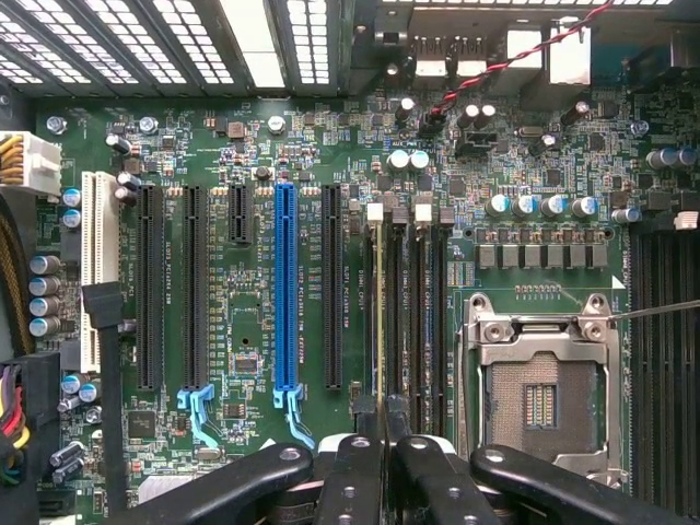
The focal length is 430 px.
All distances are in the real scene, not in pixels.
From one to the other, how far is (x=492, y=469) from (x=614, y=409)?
135 millimetres

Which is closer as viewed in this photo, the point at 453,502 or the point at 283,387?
the point at 453,502

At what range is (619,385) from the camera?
0.198 m

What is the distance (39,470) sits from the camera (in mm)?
178

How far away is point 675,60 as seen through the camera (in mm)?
178

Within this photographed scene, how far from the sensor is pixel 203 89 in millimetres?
188

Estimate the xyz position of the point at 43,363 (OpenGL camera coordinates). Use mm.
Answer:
(-131, -41, -182)

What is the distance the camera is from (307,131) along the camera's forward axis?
19.8cm

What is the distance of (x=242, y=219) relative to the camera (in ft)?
0.612

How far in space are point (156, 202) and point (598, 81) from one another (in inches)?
8.29

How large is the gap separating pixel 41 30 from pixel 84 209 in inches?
2.63

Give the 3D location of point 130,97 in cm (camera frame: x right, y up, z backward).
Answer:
(-10.0, 7.8, -19.6)

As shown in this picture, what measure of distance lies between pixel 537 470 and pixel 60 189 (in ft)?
0.706

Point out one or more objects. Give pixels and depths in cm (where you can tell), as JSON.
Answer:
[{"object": "motherboard", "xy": [241, 142], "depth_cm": 19.7}, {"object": "empty CPU socket", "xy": [543, 384], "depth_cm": 19.5}, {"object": "ram", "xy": [380, 317]}]

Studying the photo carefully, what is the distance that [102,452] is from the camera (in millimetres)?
193

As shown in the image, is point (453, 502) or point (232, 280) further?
point (232, 280)

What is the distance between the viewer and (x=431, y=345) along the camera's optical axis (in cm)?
19.5
